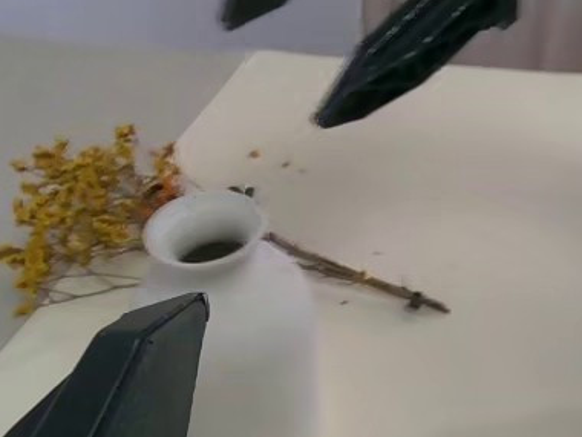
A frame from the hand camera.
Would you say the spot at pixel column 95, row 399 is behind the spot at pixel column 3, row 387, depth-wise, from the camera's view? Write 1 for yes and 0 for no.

0

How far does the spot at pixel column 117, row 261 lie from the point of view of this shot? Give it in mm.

447 mm

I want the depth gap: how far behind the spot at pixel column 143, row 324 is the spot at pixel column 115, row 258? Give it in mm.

365 mm

